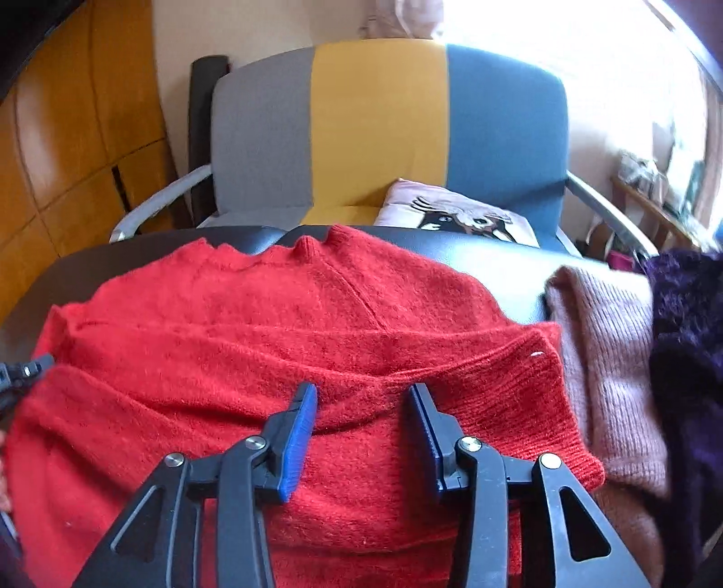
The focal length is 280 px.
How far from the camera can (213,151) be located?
72.9 cm

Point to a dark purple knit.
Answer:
[687, 334]

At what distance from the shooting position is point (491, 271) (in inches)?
8.43

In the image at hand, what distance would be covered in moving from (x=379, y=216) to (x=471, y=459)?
593 millimetres

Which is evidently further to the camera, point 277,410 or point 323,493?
point 277,410

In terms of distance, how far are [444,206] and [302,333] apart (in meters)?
0.580

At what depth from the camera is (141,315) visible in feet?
0.574

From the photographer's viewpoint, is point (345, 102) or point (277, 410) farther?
point (345, 102)

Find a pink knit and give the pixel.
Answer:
(606,362)

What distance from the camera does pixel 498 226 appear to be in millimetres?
528

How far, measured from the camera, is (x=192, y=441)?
0.106m

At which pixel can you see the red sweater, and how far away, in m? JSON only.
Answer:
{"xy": [280, 343], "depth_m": 0.152}

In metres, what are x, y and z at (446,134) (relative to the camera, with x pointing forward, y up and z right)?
(0.595, 0.478, 0.226)

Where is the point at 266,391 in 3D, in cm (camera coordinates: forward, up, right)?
(12.9, -3.7, -4.6)

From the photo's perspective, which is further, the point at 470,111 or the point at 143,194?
the point at 143,194

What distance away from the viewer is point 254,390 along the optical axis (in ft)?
0.425

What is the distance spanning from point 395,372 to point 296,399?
52mm

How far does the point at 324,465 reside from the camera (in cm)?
10.3

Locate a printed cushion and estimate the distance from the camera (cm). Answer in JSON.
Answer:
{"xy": [457, 217], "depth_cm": 56.7}

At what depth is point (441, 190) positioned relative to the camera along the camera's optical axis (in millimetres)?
664

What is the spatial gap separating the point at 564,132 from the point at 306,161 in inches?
30.06
